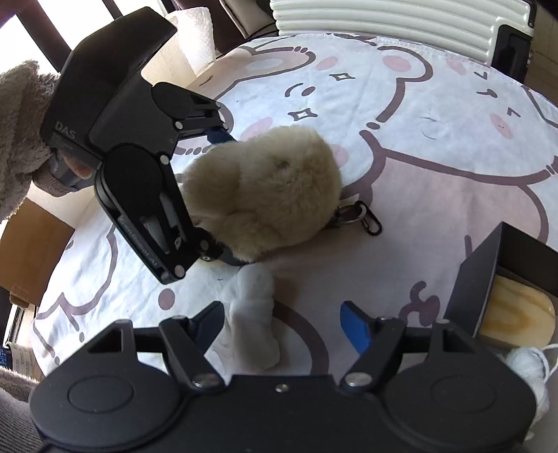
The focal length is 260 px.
Please determine whether the spot at 285,275 is closer to the camera than the crumpled white cloth seen at 251,314. -> no
what is distance of the fluffy beige plush toy seen at 265,190 to the camera
[cm] -> about 15.9 cm
Find which of the spot at 308,194 and the spot at 291,414 lies farther from the camera. -> the spot at 308,194
Which is nearer in depth, the spot at 303,160 or the spot at 451,185? -> the spot at 303,160
How far does the spot at 359,181 lie from the point of view of this shot? [cm] -> about 21.9 cm
Determine the distance from the fluffy beige plush toy seen at 265,190 to the crumpled white cloth seen at 251,314. [cm] -> about 7.5 cm
Can you measure the spot at 284,147 to the spot at 291,414? [cm] -> about 14.9 cm
